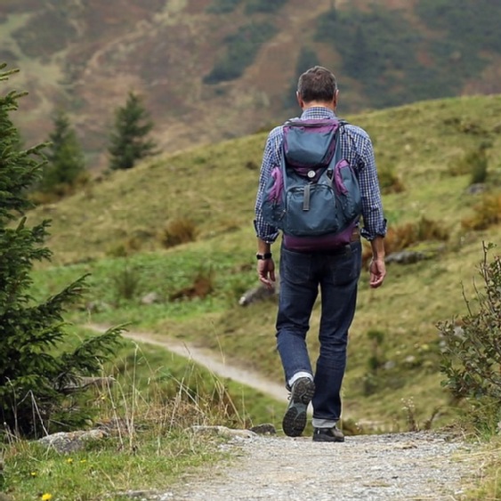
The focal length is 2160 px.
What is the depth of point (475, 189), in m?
37.616
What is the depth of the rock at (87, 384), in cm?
1409.5
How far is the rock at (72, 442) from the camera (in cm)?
1216.4
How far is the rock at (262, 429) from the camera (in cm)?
1477.9
